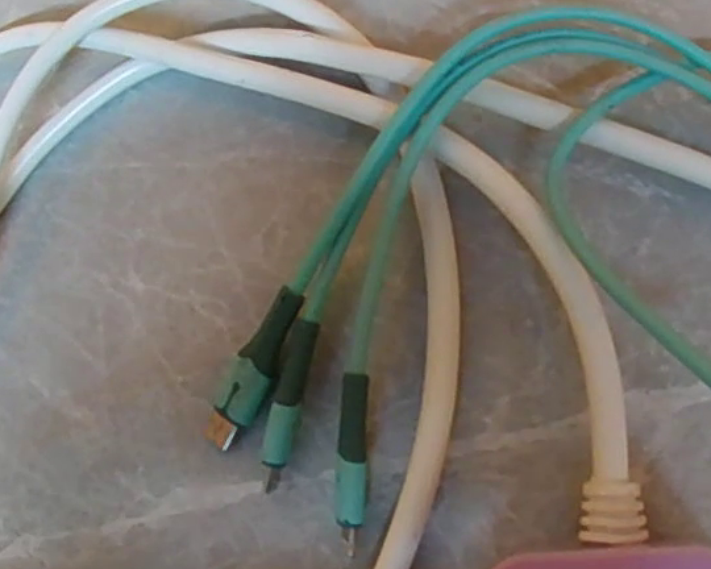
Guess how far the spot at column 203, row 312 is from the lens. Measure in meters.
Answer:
0.208
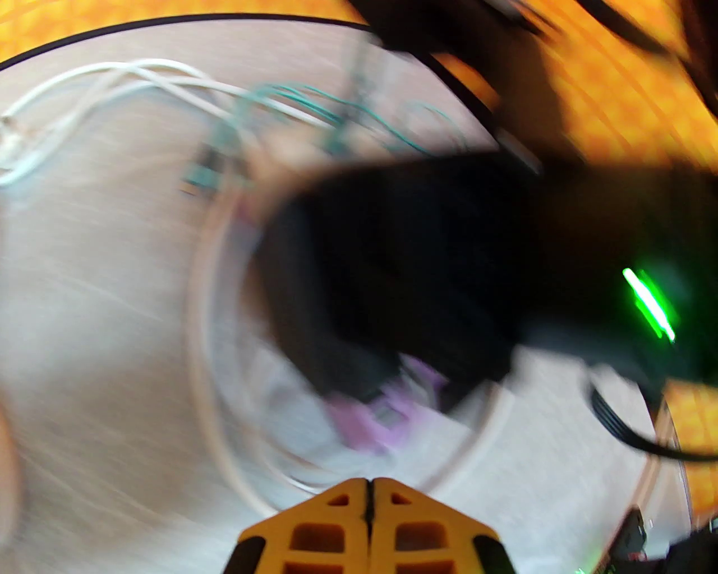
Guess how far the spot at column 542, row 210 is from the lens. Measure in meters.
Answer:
0.071
